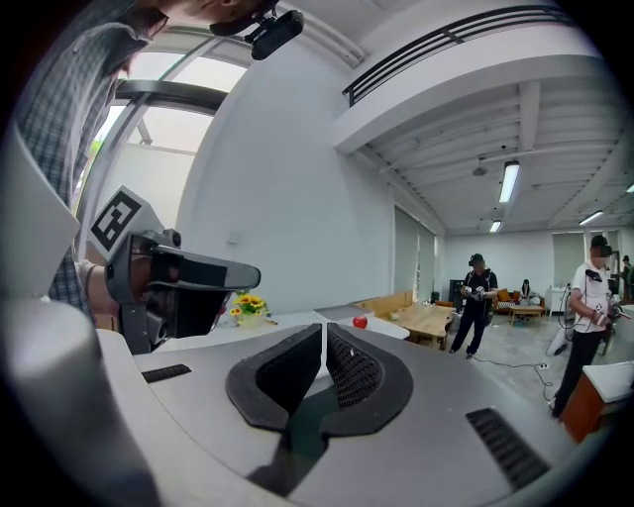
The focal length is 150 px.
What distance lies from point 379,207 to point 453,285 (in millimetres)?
4604

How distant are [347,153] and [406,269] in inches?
99.78

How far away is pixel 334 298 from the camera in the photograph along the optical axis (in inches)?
54.45

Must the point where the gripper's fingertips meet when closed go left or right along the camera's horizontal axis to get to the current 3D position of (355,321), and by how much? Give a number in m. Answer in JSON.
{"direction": "right", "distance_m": 0.177}

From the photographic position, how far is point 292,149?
1138 millimetres

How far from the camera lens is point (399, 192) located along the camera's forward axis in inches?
92.02

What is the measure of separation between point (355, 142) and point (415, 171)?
130.0cm

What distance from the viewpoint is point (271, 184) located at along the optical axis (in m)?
1.04

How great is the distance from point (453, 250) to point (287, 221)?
18.745 ft

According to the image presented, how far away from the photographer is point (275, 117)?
40.39 inches

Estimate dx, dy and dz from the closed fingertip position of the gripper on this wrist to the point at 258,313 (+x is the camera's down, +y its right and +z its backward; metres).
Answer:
(0.250, -0.319, -0.577)

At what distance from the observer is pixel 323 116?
135.5 cm

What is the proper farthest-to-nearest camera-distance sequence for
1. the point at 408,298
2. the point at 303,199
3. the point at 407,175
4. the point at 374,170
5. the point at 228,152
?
the point at 408,298
the point at 407,175
the point at 374,170
the point at 303,199
the point at 228,152

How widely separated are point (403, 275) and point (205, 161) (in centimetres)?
337.1

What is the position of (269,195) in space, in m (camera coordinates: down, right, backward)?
(-0.424, -0.394, -1.033)

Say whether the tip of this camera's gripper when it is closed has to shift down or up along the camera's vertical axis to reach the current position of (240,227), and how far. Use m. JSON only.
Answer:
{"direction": "up", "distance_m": 0.223}

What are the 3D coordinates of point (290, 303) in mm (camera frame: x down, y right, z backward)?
(394, -252, -1112)

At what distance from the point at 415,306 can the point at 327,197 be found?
92.02 inches

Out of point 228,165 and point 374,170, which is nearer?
point 228,165

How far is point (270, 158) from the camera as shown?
1027 millimetres

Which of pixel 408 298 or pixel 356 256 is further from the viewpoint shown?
pixel 408 298

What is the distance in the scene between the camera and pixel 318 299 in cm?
127.4

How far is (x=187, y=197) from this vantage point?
2.266 ft

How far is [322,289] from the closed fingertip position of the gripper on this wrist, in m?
1.23

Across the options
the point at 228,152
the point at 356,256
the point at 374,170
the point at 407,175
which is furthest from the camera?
the point at 407,175

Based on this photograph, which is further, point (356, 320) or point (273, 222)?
point (273, 222)

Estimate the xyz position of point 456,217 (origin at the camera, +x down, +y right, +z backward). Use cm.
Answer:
(-98.4, 367.6, -328.3)
